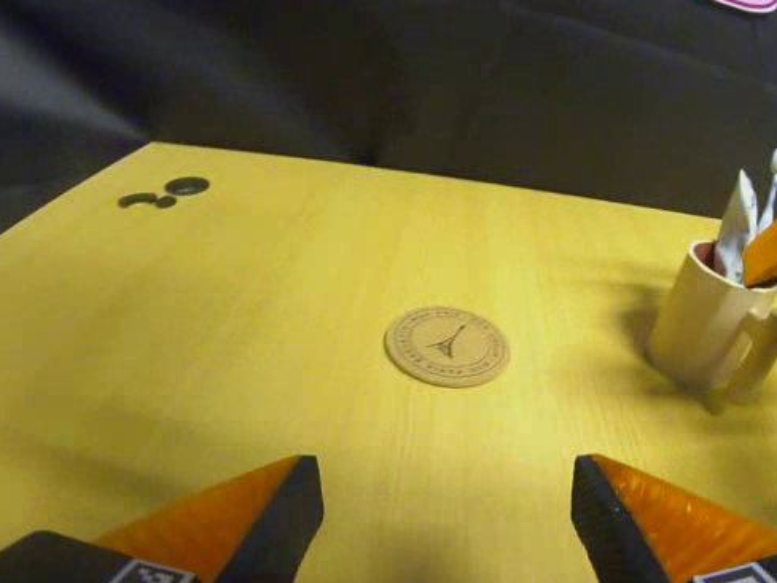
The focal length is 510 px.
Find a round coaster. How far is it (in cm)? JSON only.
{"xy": [451, 351], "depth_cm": 34.1}
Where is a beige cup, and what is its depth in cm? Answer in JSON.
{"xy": [720, 327], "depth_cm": 30.9}
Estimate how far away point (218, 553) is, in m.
0.08
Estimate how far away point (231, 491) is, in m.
0.11
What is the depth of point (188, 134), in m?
0.57
